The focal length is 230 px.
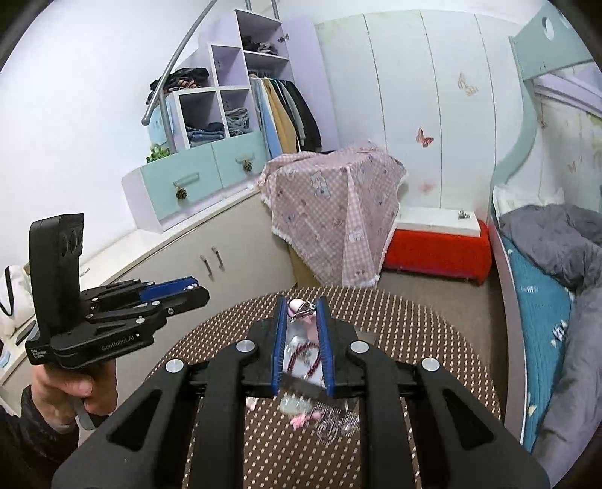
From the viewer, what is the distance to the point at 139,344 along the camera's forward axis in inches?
4.53

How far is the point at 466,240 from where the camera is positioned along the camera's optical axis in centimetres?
108.5

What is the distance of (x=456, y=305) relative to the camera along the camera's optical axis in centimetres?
110.3

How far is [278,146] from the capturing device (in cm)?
122.1

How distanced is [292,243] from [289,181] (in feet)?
1.144

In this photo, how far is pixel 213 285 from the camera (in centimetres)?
95.5

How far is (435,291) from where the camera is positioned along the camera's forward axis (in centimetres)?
124.8

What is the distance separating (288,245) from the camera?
136.6 centimetres

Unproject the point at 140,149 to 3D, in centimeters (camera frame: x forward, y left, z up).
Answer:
(95.7, 85.9, 51.9)

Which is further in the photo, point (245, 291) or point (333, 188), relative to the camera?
point (245, 291)

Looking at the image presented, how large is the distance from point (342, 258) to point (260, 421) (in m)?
0.935

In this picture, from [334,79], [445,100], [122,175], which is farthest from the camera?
[334,79]

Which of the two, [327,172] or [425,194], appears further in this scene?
[425,194]

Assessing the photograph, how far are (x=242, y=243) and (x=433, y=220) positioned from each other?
1.122 m

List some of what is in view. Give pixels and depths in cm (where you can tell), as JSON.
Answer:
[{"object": "silver clasp", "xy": [301, 309]}, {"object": "box", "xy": [301, 361], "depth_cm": 31.8}]

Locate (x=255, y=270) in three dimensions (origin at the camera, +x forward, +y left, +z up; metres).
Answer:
(1.172, 0.228, -0.128)

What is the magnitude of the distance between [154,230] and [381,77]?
1.589 m

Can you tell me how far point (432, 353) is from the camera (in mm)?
276
